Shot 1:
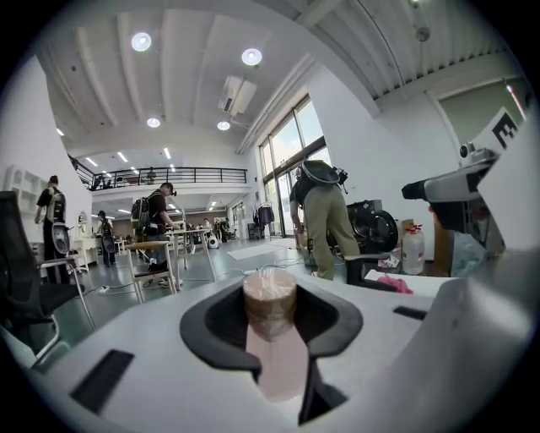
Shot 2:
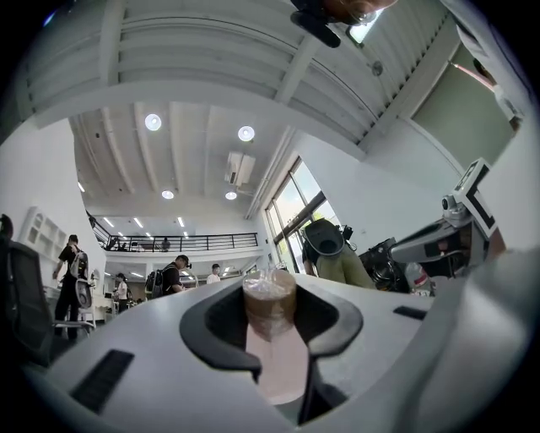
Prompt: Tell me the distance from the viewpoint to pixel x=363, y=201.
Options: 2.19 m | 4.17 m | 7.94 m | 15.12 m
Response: 2.19 m

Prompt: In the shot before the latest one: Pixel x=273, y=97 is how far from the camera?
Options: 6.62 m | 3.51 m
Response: 3.51 m

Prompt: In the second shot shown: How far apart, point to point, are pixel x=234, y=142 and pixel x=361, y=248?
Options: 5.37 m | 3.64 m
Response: 5.37 m

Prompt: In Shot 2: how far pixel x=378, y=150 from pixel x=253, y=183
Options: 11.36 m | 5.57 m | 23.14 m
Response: 5.57 m

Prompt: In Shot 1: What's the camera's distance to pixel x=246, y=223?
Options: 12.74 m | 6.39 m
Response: 6.39 m

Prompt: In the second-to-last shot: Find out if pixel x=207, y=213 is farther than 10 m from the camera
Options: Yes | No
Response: No

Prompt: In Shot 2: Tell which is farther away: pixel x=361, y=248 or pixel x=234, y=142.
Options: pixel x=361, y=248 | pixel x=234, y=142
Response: pixel x=234, y=142

